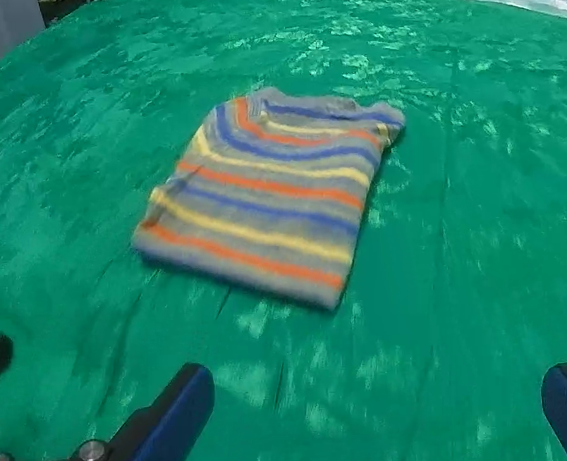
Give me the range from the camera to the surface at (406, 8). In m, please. 0.764 metres
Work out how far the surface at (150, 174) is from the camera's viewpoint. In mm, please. 436 millimetres
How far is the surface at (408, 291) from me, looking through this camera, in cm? 29.8 centimetres
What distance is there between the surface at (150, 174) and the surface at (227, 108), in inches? 4.7 inches
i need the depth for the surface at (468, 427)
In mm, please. 221 millimetres
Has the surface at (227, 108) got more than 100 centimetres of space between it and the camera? No
